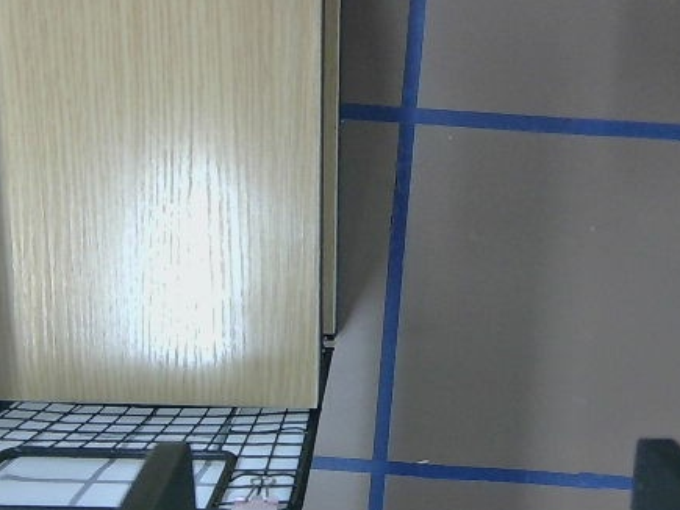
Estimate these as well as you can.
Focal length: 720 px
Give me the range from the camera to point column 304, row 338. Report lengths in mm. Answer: It's about 451 mm away.
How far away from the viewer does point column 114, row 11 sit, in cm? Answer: About 40.9 cm from the camera.
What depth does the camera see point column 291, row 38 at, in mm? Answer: Depth: 435 mm.
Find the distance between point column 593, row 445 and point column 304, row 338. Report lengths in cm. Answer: It comes to 20.9 cm.
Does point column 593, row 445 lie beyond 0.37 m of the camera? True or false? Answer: true
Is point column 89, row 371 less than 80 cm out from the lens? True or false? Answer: true
